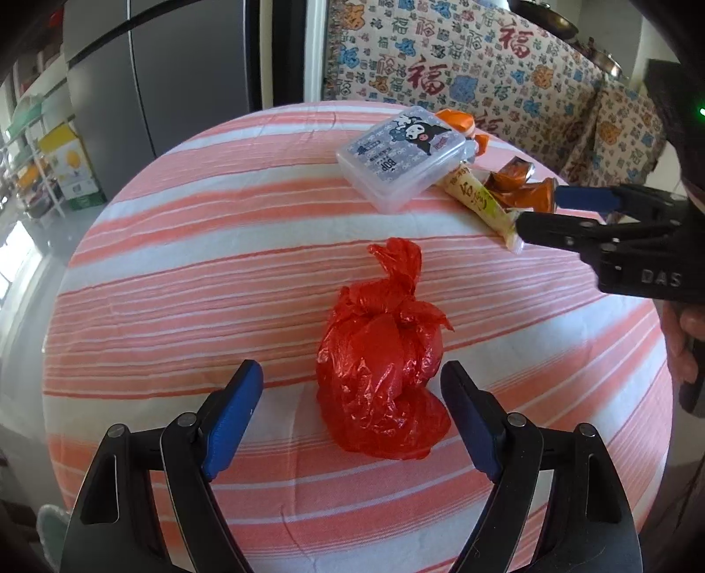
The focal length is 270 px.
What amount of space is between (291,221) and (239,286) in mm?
60

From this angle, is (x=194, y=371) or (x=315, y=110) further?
(x=315, y=110)

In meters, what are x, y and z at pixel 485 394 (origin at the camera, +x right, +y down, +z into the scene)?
(0.049, 0.038, 0.085)

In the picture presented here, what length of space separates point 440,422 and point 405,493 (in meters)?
0.038

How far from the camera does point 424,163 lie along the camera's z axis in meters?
0.166

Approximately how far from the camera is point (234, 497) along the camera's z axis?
0.269 ft

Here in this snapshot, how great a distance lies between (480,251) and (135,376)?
0.774ft

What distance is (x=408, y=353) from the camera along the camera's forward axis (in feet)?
0.317

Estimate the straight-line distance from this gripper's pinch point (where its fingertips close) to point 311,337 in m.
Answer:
0.022

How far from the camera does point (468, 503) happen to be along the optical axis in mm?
88

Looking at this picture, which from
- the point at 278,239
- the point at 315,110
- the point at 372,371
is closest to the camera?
the point at 372,371

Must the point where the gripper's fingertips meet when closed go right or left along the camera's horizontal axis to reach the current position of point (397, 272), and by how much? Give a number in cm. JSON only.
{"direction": "right", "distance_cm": 2.1}

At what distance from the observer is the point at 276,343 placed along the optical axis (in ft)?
0.419

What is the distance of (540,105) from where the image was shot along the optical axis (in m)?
0.565

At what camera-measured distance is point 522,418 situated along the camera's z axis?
69 millimetres

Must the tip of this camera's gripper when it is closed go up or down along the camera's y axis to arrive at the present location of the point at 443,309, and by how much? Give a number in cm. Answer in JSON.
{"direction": "up", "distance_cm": 2.4}

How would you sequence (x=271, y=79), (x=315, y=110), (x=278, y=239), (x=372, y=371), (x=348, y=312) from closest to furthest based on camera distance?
(x=372, y=371) < (x=348, y=312) < (x=278, y=239) < (x=315, y=110) < (x=271, y=79)

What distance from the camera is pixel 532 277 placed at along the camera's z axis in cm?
17.7

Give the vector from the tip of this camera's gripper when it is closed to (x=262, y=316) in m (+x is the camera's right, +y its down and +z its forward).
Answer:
(-0.045, -0.021, 0.005)

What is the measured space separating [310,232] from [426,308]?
0.100 m

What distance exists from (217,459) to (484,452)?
8.2cm

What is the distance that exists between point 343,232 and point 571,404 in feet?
0.627

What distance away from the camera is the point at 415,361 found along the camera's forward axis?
0.097 metres

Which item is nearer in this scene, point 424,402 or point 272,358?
point 424,402

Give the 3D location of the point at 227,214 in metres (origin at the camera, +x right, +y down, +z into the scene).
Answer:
(-0.089, -0.055, 0.177)

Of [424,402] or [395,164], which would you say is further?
[395,164]

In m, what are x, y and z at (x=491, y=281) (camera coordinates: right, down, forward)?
(0.096, -0.006, 0.168)
